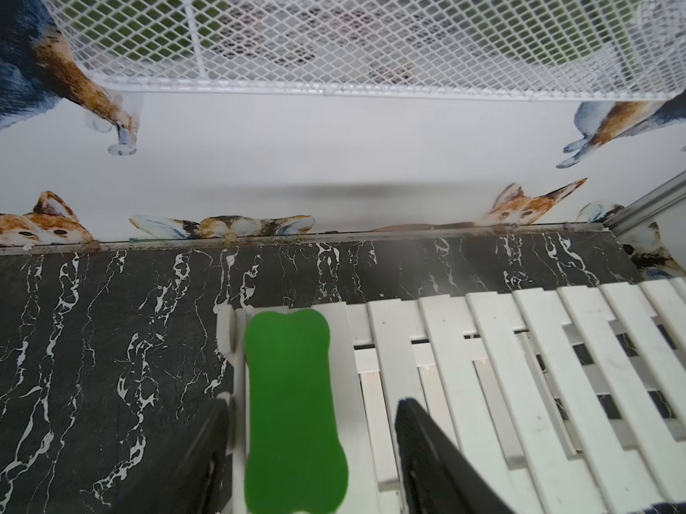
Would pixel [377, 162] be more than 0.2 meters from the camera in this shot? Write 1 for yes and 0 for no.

1

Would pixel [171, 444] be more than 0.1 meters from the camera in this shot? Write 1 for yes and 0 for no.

1

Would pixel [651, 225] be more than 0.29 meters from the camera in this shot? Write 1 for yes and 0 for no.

1

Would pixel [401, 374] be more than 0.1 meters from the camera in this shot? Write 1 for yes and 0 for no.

1

